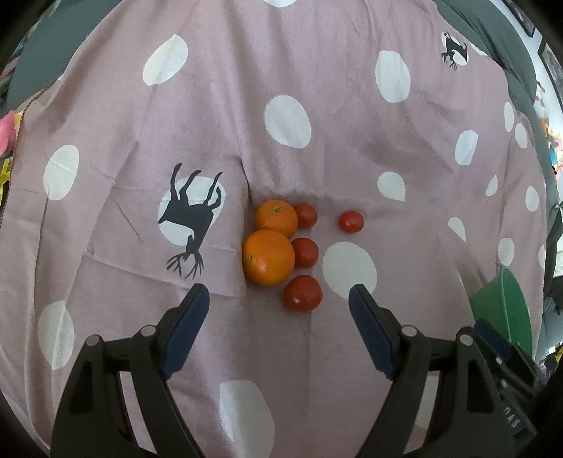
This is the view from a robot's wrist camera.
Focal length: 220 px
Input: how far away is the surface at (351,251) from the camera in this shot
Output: 0.236 meters
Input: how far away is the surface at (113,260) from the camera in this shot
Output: 0.148 meters
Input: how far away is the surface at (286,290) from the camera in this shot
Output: 0.170 meters
